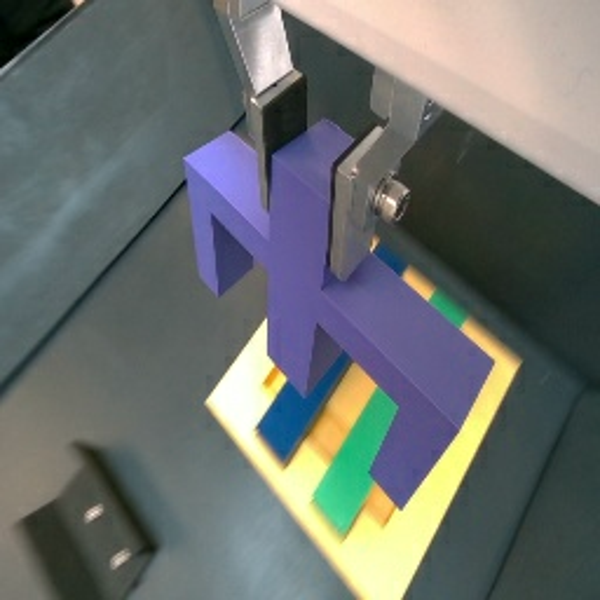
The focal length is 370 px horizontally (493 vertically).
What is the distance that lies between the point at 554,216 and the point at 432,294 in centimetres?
12.7

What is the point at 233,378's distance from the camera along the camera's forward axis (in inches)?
15.47

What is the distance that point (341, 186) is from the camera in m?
0.11

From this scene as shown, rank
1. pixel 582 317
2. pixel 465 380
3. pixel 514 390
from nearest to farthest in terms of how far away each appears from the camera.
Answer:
pixel 465 380, pixel 582 317, pixel 514 390

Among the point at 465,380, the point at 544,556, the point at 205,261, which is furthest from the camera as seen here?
the point at 544,556

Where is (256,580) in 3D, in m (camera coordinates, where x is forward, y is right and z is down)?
(0.377, -0.038, 0.219)

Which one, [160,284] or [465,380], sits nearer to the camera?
[465,380]

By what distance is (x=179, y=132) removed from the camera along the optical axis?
0.54 metres

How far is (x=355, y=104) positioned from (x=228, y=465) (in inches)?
13.99

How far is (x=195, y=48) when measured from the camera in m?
0.54

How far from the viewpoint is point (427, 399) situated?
13.2cm

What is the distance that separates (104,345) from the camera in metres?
0.48

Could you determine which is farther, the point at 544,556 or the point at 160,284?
the point at 160,284

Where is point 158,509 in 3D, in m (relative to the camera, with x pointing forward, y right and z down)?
(0.408, -0.152, 0.177)

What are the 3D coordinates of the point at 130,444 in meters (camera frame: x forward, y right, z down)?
(0.435, -0.195, 0.130)

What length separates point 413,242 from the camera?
0.48m

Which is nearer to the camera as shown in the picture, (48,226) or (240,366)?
(240,366)

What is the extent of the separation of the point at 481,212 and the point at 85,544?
20.33 inches

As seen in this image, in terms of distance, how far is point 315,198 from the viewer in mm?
130

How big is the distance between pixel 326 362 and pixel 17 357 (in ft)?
1.53

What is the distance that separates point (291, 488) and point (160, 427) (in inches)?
7.14

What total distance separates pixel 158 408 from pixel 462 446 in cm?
34.2

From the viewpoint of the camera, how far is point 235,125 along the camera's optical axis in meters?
0.58
